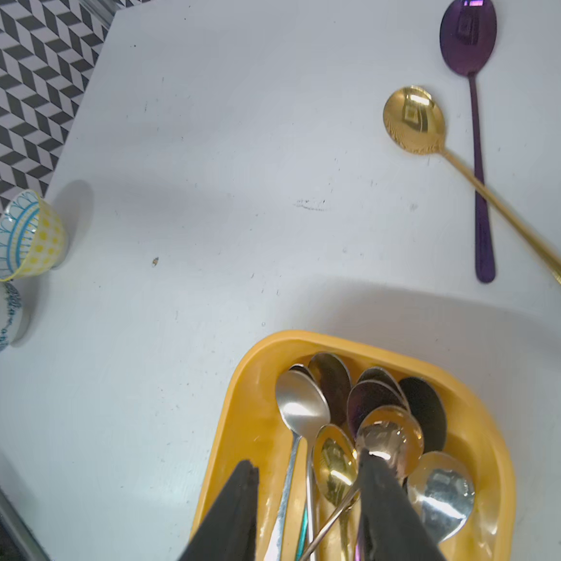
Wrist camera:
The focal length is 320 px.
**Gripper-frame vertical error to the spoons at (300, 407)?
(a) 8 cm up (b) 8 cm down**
(b) 8 cm down

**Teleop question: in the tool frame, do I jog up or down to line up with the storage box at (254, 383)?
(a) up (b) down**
(b) down

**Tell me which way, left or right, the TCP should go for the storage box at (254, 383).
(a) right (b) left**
(b) left

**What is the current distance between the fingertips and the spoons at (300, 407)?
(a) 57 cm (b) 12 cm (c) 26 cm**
(b) 12 cm

